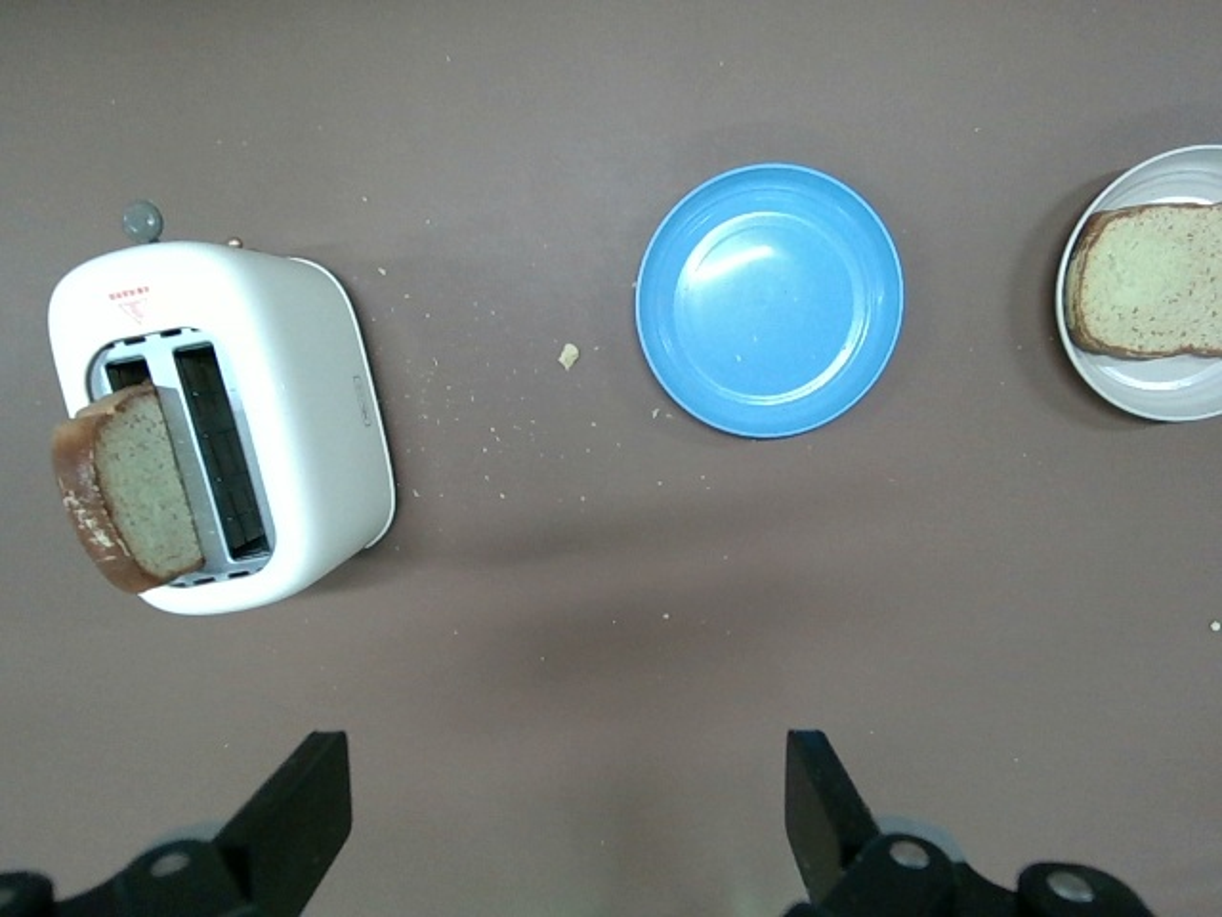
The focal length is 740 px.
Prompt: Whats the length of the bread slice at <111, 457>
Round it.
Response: 4 inches

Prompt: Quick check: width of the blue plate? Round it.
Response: 8 inches

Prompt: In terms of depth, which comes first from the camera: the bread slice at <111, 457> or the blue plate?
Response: the bread slice

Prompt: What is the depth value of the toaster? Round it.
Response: 17 inches

